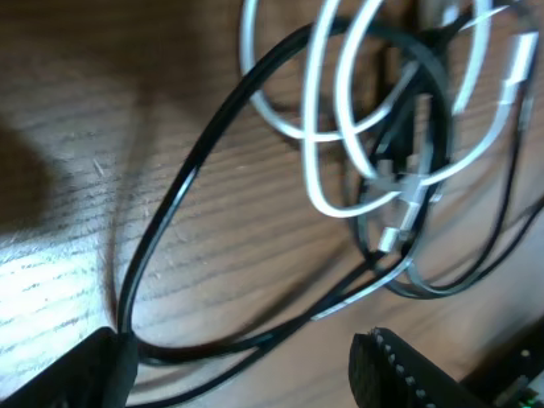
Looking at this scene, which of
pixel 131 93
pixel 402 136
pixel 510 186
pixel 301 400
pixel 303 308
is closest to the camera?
pixel 131 93

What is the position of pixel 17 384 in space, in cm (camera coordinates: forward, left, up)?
(11.7, 7.3, -5.2)

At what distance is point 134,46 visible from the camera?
0.100 meters

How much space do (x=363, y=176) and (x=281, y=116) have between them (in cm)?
4.7

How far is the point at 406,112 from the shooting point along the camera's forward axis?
15.3cm

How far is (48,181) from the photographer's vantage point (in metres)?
0.100

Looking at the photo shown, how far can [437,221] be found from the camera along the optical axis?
22.2 centimetres

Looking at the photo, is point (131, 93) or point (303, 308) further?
point (303, 308)

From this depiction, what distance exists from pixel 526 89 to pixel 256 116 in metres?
0.162

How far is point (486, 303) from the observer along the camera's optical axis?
31.2 centimetres

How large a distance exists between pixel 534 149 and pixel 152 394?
9.47 inches

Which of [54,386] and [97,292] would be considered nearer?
[54,386]

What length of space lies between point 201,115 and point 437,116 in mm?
87

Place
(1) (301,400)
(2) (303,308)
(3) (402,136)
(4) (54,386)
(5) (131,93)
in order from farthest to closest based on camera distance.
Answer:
(1) (301,400) → (2) (303,308) → (3) (402,136) → (5) (131,93) → (4) (54,386)

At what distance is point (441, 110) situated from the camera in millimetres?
153

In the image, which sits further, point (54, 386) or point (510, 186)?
point (510, 186)

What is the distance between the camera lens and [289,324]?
0.591 feet

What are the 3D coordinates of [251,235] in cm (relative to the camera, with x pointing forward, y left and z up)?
(14.9, 0.7, -1.1)

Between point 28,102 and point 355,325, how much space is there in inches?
7.02

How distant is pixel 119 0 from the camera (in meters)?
0.094

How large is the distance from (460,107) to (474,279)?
138 millimetres

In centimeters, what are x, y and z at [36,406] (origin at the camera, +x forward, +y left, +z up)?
(6.0, 3.4, -2.9)

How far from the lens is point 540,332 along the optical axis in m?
0.417
